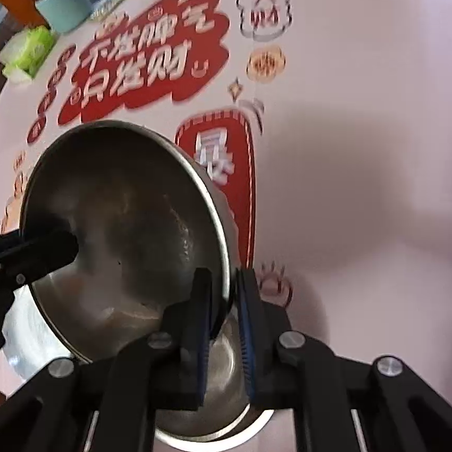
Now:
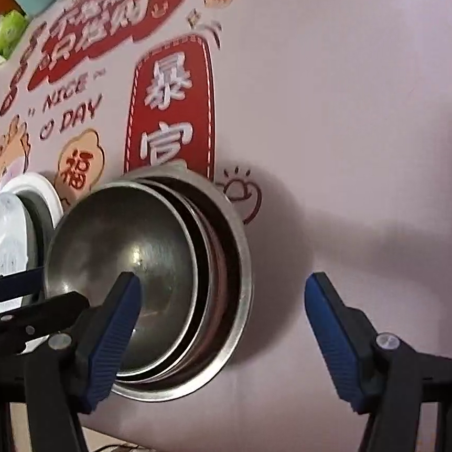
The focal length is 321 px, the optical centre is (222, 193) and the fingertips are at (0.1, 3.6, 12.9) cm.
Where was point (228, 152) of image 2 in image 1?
[266, 249]
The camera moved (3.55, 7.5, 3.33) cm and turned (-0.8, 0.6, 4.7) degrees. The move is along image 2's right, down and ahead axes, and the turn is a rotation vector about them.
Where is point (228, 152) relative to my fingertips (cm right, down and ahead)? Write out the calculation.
In image 1: (266, 249)
Lens distortion: small
Without the rotation = (266, 249) rotated by (0.8, -0.6, -4.7) degrees = (267, 241)
Parallax in y = 241 - 152 = 89 px
Pixels from centre = 241 - 193 = 48 px
Depth = (focal length * move down - pixels from centre * move ahead) / parallax = (321 * 7.5 - 48 * 3.33) / 89 = (2407.5 - 159.84) / 89 = 2247.66 / 89 = 25.3 cm
Right of the camera = (x - centre x) * depth / focal length = (228 - 222) * 25.3 / 321 = 0.5 cm
Down from the camera = (y - centre y) * depth / focal length = (152 - 193) * 25.3 / 321 = -3.2 cm
From the fingertips = (right, down, depth) - fingertips = (0.5, -3.2, 25.3) - (0.1, 3.6, 12.9) = (0.4, -6.8, 12.4) cm
Between the fingers? no
